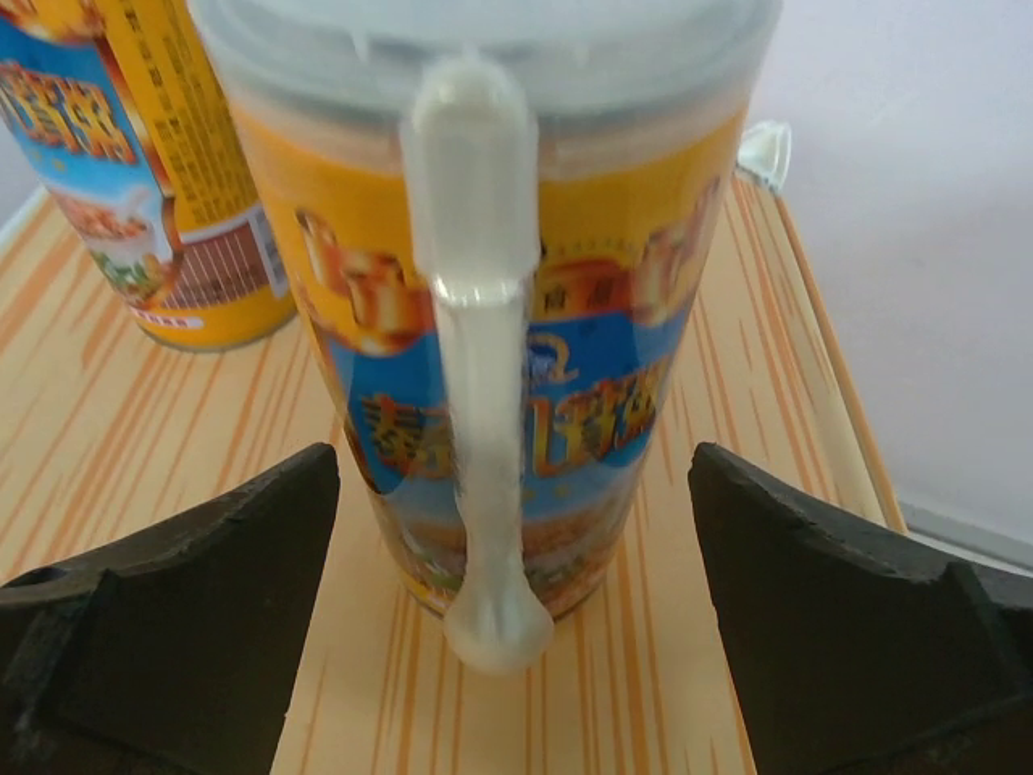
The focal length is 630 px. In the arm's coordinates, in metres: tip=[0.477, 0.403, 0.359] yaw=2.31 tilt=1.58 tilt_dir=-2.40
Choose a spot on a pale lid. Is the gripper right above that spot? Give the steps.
Pale lid: pixel (317, 68)
Where the gripper would land: (510, 517)
Gap right in the image: about -0.020 m
Gap up in the image: about -0.026 m (measured in the arm's xy plane; from this camera angle, the point appears above the landing spot)
Image right, in the arm's axes = (cos(yaw), sin(yaw)) = (cos(2.31), sin(2.31)) = (-0.674, 0.739)
Image up, in the arm's axes = (-sin(yaw), cos(yaw)) = (-0.739, -0.674)
Move = gap right * image right + gap up * image up = -0.020 * (-0.674, 0.739) + (-0.026) * (-0.739, -0.674) = (0.033, 0.003) m
Target = tip + move = (0.477, 0.403) + (0.033, 0.003) = (0.510, 0.406) m
Distance to move = sqrt(0.033^2 + 0.003^2) = 0.033 m
Lined up (within 0.02 m)? 0.033 >= 0.02, so no
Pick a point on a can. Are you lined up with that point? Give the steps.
Can: pixel (113, 104)
Where the gripper would land: (510, 517)
Gap right in the image: about -0.094 m
Gap up in the image: about 0.061 m
Image right, in the arm's axes = (cos(yaw), sin(yaw)) = (cos(2.31), sin(2.31)) = (-0.674, 0.739)
Image up, in the arm's axes = (-sin(yaw), cos(yaw)) = (-0.739, -0.674)
Move = gap right * image right + gap up * image up = -0.094 * (-0.674, 0.739) + 0.061 * (-0.739, -0.674) = (0.018, -0.111) m
Target = tip + move = (0.477, 0.403) + (0.018, -0.111) = (0.495, 0.292) m
Distance to move = sqrt(0.018^2 + (-0.111)^2) = 0.112 m
Lined up (within 0.02 m)? 0.112 >= 0.02, so no
